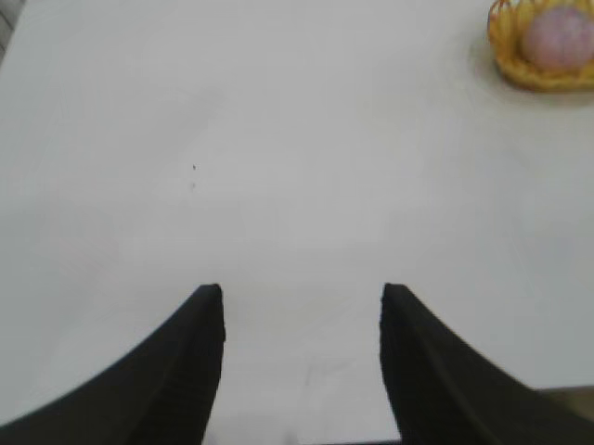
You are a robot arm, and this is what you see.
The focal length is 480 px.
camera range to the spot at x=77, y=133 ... 38.4 centimeters.
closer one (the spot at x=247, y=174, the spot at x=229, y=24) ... The spot at x=247, y=174.
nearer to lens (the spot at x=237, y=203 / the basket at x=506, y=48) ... The spot at x=237, y=203.
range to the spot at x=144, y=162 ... 36.9 centimeters.
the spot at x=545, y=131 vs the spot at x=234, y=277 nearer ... The spot at x=234, y=277.
